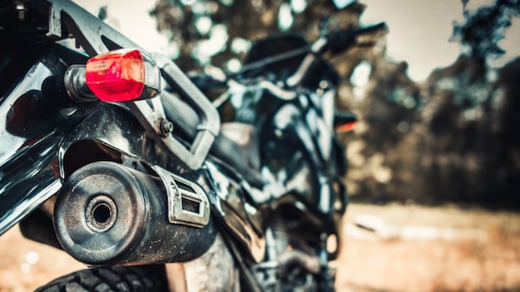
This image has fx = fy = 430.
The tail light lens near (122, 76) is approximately 83 millimetres in width.
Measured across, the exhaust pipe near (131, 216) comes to 108 millimetres.
